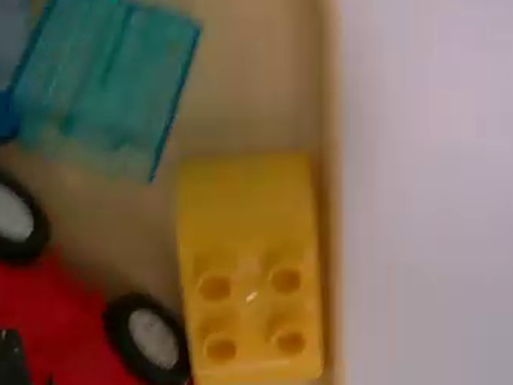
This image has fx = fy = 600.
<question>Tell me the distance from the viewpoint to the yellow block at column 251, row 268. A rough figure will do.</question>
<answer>141 mm</answer>
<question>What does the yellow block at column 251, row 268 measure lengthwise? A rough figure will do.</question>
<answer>57 mm</answer>
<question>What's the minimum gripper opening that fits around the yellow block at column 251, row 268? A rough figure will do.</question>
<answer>32 mm</answer>
